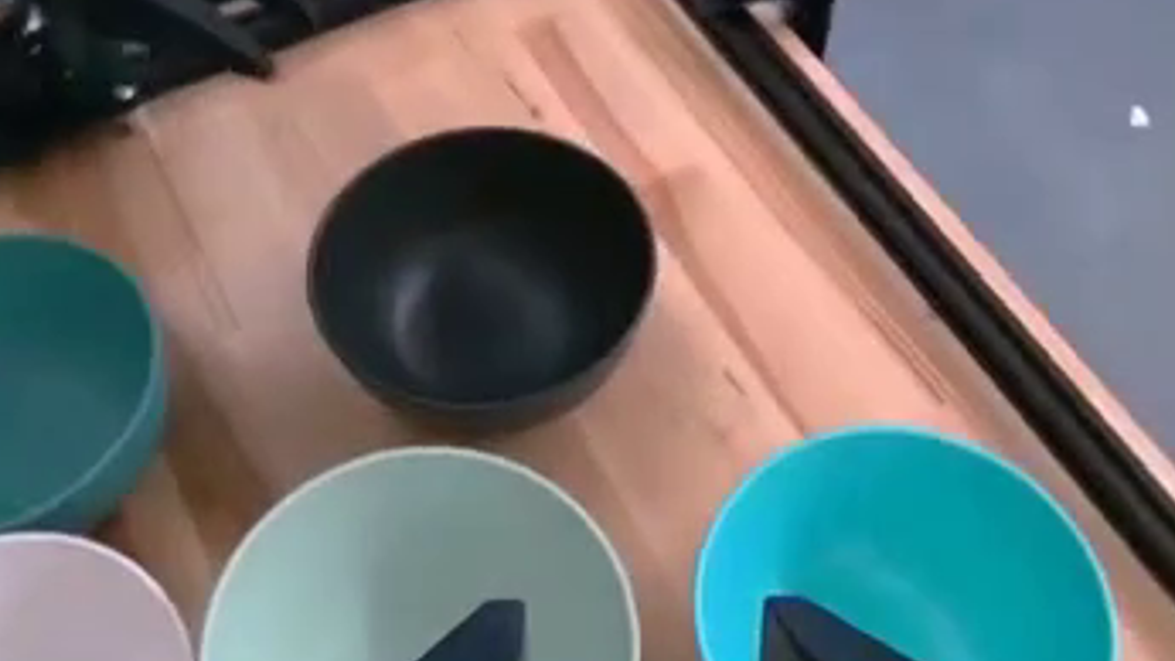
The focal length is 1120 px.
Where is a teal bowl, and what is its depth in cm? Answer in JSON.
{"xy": [890, 526], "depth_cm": 45.5}
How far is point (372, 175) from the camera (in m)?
0.509
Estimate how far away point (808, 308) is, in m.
0.554
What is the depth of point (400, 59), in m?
0.646
